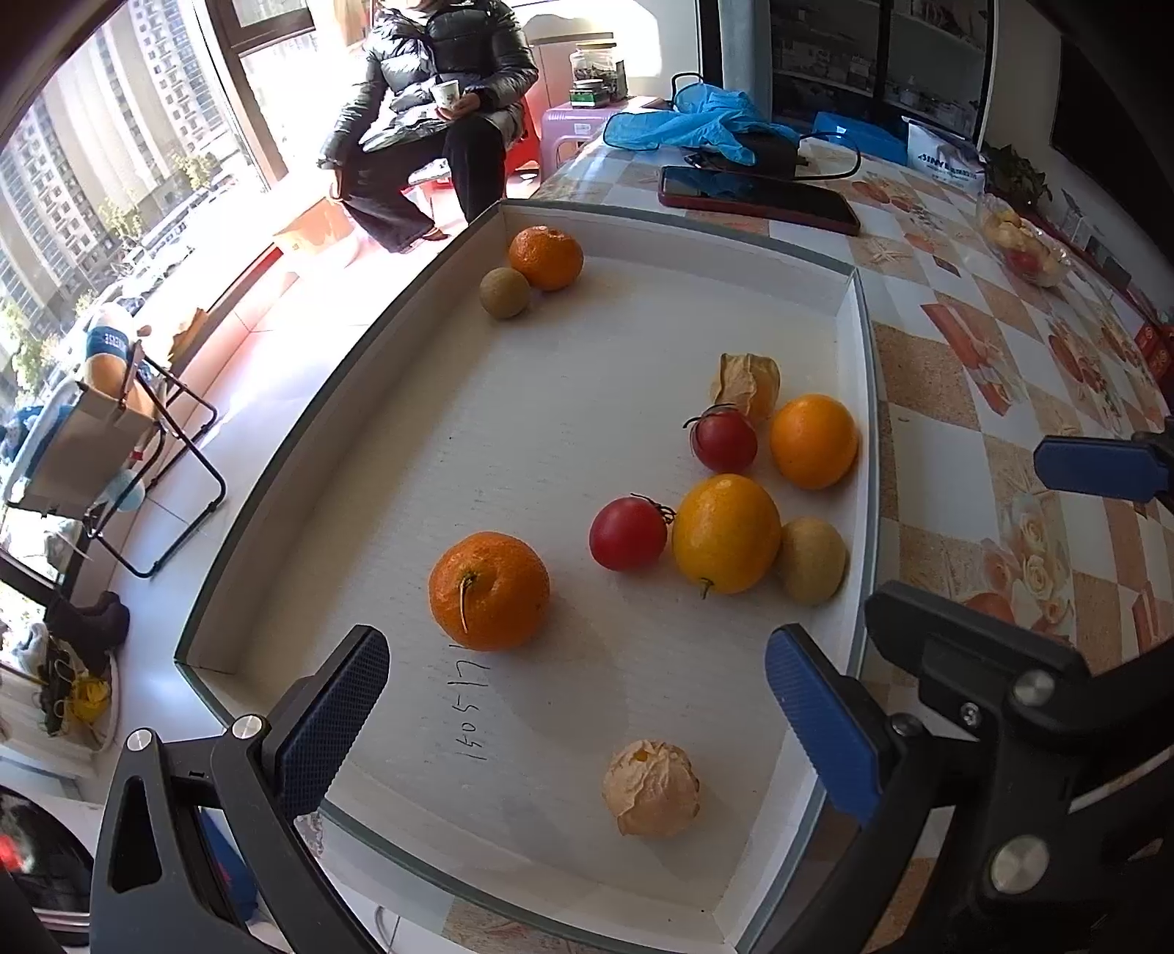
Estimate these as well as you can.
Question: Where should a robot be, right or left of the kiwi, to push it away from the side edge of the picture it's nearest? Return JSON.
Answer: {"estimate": "right"}

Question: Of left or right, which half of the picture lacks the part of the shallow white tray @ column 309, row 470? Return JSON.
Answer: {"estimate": "right"}

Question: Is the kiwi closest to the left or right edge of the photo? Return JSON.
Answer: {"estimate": "right"}

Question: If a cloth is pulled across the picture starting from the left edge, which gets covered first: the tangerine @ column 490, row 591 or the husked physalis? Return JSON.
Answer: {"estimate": "the tangerine"}

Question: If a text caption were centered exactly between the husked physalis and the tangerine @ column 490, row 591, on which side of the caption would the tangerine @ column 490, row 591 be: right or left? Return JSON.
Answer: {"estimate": "left"}

